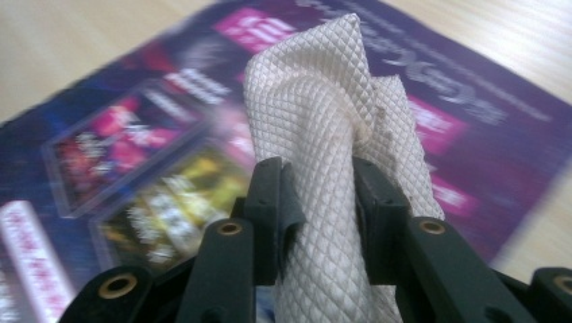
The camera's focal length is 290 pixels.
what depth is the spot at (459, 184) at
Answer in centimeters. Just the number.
11.6
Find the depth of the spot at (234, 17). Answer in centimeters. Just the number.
16.5
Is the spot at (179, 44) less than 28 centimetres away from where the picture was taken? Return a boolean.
true
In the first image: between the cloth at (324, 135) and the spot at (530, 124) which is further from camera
spot at (530, 124)
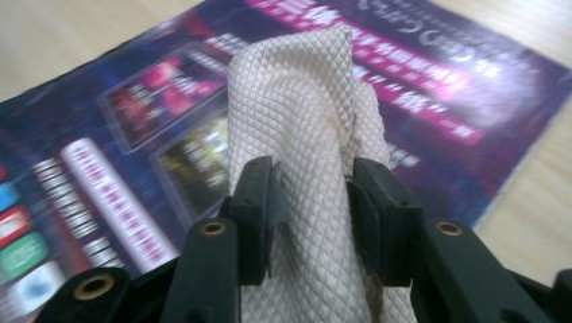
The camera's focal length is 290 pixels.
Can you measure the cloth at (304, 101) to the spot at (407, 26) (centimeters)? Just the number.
11.8
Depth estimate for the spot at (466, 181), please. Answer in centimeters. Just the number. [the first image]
11.6
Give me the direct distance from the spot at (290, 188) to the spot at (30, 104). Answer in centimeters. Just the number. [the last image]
14.2
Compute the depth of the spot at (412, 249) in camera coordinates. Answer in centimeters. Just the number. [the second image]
6.8
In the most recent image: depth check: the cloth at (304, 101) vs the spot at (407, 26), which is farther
spot at (407, 26)
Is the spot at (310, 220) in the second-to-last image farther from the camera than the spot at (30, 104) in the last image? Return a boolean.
false
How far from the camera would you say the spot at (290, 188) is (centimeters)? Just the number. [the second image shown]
8.6
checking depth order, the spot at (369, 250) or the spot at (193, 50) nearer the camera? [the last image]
spot at (369, 250)
